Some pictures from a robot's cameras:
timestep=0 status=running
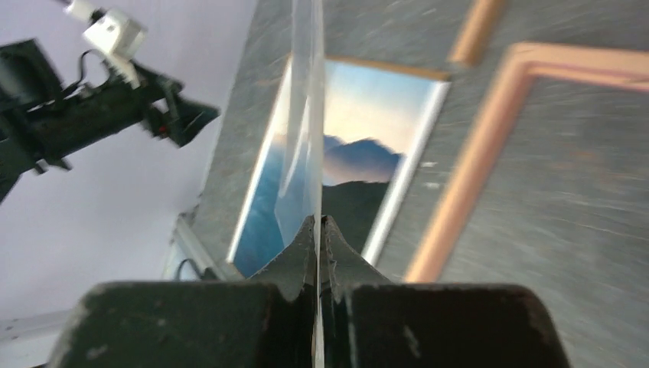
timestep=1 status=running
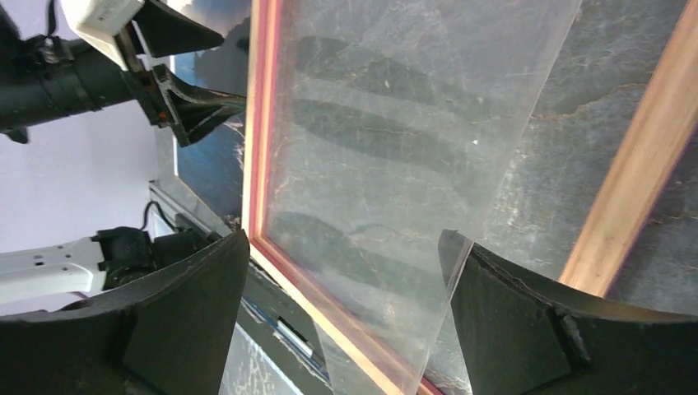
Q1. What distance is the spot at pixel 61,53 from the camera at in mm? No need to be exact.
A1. About 280mm.

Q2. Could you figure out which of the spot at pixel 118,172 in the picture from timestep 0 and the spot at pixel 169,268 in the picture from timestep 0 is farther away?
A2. The spot at pixel 169,268 in the picture from timestep 0 is further.

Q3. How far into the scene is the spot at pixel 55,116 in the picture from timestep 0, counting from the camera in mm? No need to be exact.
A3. The spot at pixel 55,116 in the picture from timestep 0 sits about 355mm away.

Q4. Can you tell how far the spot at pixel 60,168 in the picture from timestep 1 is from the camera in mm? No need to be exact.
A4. The spot at pixel 60,168 in the picture from timestep 1 sits about 713mm away.

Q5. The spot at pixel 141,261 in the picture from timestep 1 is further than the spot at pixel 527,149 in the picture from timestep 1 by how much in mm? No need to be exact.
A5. Looks like 324mm.

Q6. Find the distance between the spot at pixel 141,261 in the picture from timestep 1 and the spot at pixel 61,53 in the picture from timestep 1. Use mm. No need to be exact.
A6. Roughly 319mm.

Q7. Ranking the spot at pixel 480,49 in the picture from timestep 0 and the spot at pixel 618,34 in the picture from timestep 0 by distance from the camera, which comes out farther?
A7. The spot at pixel 480,49 in the picture from timestep 0 is more distant.

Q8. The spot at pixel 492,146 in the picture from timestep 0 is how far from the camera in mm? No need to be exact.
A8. Its depth is about 314mm.

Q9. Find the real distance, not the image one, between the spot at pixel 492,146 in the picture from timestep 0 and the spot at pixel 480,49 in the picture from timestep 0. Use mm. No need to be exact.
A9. The distance is about 100mm.

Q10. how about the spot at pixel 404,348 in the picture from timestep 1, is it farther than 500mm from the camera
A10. no

